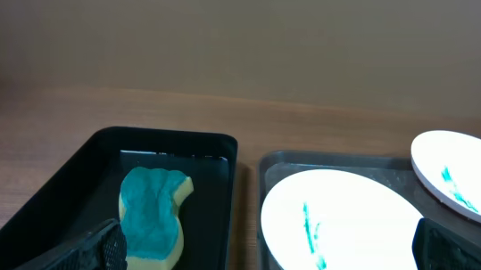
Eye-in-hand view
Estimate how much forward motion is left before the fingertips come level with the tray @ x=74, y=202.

About 0.180 m.

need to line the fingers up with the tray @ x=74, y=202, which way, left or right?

Left.

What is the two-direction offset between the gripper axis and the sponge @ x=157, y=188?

0.119 m left, 0.116 m down.

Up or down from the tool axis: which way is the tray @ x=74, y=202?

Down.

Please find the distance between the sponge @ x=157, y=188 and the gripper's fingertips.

About 0.245 m.

